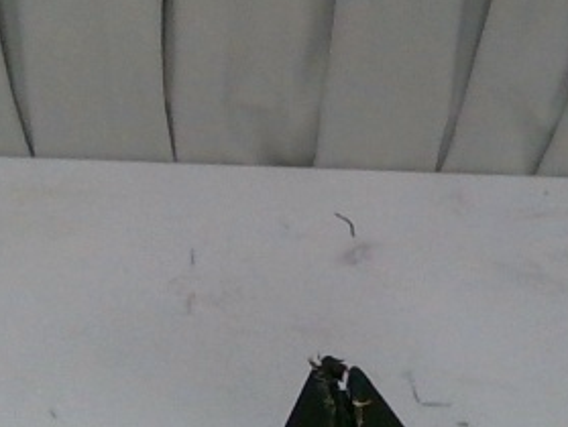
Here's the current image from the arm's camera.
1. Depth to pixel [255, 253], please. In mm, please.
596 millimeters
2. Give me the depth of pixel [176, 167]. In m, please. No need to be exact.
0.69 meters
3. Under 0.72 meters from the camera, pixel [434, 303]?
yes
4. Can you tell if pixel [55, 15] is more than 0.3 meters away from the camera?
yes
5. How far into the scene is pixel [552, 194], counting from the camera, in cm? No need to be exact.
69 centimeters
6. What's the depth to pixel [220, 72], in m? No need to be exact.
0.64 meters
